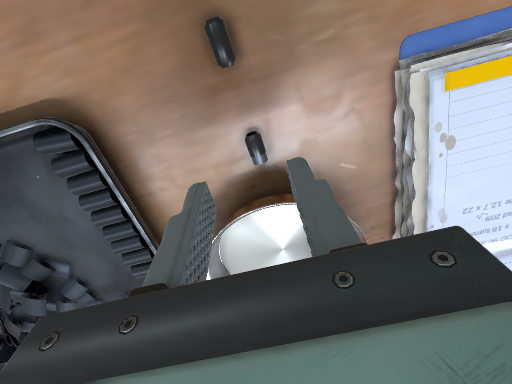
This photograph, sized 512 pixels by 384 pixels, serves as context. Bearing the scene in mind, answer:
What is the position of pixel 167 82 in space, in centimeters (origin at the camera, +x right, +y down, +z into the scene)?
(-6.5, -8.0, 19.5)

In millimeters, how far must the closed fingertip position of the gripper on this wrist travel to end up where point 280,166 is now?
86

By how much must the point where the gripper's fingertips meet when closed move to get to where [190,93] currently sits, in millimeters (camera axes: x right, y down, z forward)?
(-46, -70, 47)

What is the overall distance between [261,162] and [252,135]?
2.3 centimetres

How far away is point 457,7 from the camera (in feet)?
0.585

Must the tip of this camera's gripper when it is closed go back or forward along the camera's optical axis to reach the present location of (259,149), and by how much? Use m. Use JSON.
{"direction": "forward", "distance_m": 0.058}

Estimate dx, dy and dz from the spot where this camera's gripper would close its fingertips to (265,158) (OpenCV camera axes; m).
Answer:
(0.011, -0.024, 0.064)

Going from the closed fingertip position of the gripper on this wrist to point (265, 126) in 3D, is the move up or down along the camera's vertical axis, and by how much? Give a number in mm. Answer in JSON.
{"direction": "up", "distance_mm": 49}

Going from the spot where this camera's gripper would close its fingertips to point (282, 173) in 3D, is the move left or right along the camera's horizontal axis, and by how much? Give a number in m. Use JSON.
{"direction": "right", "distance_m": 0.027}

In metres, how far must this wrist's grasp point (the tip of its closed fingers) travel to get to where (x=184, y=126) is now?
0.093

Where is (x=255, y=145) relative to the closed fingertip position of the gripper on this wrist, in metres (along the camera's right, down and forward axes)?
(0.003, -0.033, 0.055)

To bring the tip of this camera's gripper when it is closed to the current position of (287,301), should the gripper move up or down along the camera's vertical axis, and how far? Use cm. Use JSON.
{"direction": "down", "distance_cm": 2.7}

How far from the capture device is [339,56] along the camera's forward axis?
191 mm

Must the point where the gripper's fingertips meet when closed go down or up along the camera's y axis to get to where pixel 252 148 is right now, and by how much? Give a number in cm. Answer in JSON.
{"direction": "up", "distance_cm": 3.1}

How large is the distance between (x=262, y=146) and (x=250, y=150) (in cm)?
1.0

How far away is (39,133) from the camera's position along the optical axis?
0.200 meters

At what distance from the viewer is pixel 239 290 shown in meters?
0.062

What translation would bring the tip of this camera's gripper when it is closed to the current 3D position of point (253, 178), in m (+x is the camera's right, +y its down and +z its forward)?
(0.001, -0.008, 0.085)

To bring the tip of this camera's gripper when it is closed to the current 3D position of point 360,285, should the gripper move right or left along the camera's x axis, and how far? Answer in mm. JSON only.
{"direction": "right", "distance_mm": 25}

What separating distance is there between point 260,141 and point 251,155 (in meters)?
0.014
